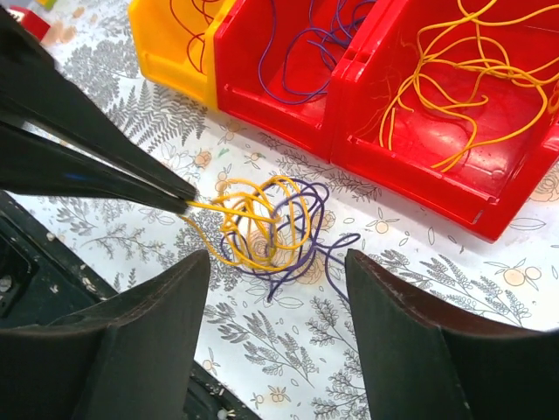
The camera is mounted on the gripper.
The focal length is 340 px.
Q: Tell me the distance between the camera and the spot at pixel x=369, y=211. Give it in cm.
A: 26.5 cm
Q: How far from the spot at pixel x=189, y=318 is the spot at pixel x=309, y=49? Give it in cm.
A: 28.4 cm
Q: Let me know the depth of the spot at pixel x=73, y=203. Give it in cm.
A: 39.3 cm
